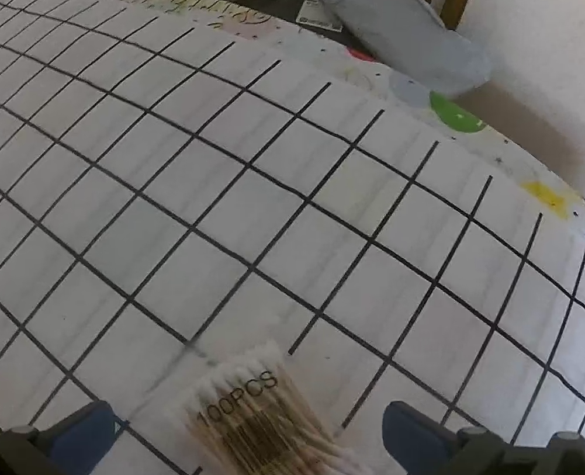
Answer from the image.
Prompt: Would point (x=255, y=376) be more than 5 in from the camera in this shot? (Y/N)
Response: Y

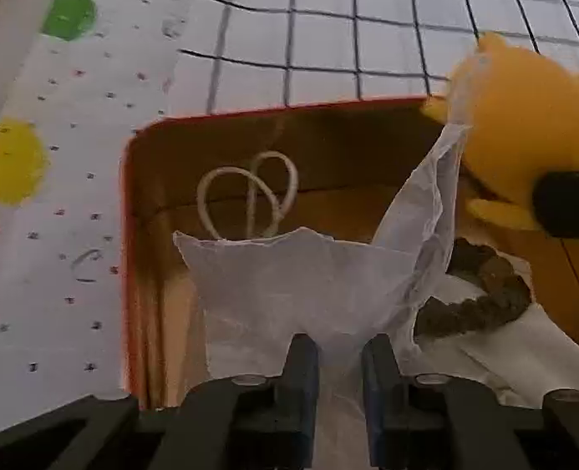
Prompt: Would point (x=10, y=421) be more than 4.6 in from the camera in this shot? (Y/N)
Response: Y

